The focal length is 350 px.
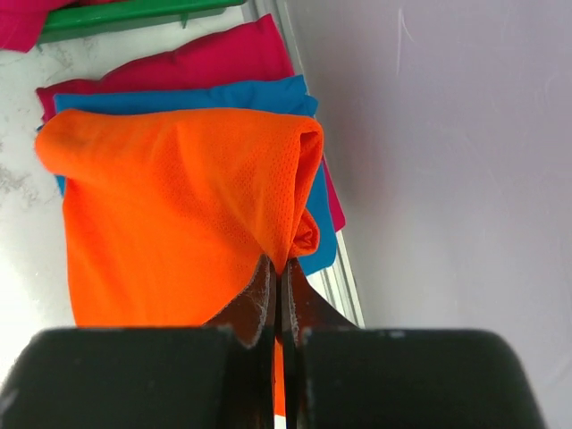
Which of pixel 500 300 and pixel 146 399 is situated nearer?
pixel 146 399

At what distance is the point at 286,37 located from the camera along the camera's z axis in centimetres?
38.3

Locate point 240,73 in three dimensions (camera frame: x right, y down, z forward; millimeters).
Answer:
(-43, -139, 341)

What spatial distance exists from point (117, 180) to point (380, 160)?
0.749 feet

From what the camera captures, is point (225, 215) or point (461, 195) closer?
point (225, 215)

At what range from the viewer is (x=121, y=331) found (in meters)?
0.034

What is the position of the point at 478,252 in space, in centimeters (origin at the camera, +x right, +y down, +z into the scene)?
(14.5, 2.8, 26.0)

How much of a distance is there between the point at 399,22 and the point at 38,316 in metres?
0.395

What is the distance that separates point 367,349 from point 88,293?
0.280 m

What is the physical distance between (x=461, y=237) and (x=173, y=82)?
0.279m

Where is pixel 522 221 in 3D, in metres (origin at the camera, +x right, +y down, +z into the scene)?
(0.151, 0.004, 0.220)

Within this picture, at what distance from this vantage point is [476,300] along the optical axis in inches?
10.95

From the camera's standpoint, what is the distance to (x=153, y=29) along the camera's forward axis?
0.334 meters

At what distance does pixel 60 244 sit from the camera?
32.0 cm

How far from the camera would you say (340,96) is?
0.351 metres

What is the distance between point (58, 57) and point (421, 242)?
0.365m

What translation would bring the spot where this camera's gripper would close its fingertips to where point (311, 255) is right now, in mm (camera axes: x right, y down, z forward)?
(29, 19, 203)

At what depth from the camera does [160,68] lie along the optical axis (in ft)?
1.031

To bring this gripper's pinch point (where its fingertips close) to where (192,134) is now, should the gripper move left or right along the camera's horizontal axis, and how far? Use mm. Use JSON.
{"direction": "left", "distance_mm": 39}

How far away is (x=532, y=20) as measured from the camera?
0.178 meters

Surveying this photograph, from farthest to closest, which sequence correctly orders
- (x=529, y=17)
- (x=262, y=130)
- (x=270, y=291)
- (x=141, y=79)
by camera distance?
(x=141, y=79) > (x=529, y=17) > (x=262, y=130) > (x=270, y=291)

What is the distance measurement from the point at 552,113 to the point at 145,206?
8.89 inches

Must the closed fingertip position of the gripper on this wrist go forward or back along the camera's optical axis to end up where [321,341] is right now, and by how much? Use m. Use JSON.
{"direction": "back", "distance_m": 0.116}

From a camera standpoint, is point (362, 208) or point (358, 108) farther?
point (362, 208)

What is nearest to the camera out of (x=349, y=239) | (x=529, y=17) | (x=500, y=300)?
(x=529, y=17)

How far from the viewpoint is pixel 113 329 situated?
0.113ft

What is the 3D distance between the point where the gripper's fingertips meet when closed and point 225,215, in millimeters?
32
